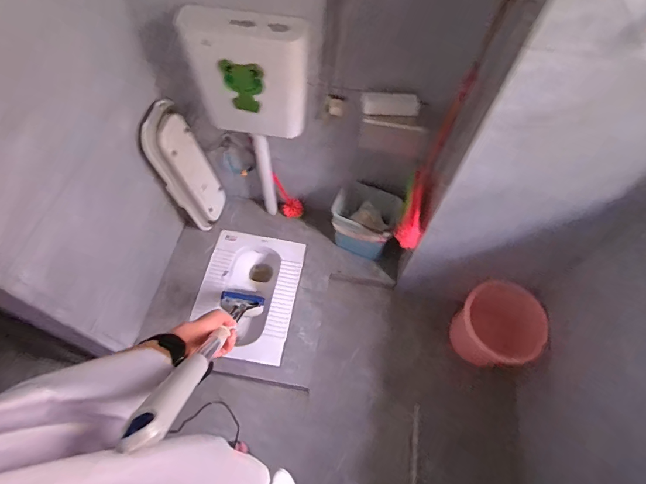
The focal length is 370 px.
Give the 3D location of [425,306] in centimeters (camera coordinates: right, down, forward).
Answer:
(42.0, 26.5, 152.8)

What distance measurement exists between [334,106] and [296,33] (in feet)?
0.92

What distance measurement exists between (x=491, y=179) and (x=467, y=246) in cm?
27.9

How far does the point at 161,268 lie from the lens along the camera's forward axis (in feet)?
5.18

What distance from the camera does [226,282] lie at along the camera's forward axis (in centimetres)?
163.2

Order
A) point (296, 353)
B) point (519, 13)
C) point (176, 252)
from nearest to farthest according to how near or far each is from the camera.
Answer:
point (519, 13), point (296, 353), point (176, 252)

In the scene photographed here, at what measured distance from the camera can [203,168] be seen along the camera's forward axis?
151.3 cm

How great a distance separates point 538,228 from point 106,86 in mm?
1397

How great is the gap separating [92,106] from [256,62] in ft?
1.59

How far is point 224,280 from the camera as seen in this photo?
1.63m

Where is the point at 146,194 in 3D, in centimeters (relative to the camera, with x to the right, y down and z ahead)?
(-62.8, -16.7, 132.5)

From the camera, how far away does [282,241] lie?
1.73 m

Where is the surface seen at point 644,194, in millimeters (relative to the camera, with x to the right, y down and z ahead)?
(857, -126, 986)

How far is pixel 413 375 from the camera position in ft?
4.88

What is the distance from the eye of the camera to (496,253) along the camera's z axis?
4.357 feet

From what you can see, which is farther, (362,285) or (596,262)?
(362,285)

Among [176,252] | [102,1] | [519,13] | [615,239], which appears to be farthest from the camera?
[176,252]

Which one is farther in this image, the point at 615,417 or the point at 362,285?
the point at 362,285

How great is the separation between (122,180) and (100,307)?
1.399 feet

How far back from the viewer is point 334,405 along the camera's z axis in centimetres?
144.8

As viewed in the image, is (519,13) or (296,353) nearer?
(519,13)

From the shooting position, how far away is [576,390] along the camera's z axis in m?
1.12

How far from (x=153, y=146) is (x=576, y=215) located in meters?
1.39
